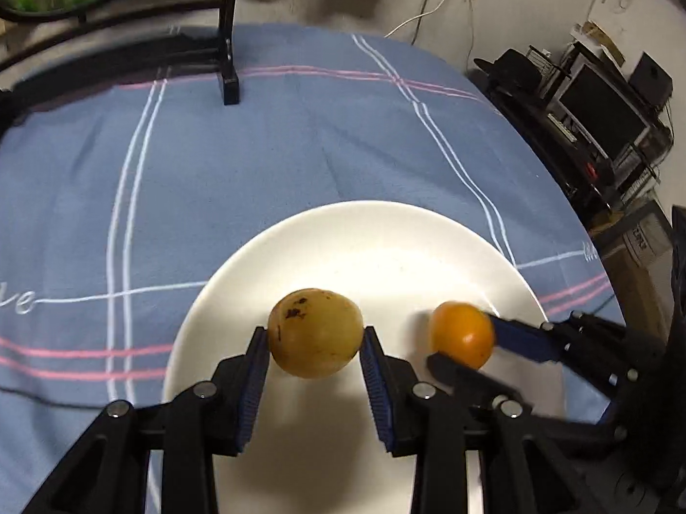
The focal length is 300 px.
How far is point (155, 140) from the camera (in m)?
0.235
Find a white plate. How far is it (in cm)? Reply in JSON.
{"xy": [314, 501], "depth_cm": 12.1}
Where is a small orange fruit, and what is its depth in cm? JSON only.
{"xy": [460, 329], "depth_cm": 13.9}
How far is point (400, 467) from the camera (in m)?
0.138
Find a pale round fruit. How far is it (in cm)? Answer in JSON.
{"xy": [314, 327], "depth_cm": 10.6}
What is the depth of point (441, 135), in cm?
29.9
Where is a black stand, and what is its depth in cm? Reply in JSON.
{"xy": [95, 68], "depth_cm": 22.5}
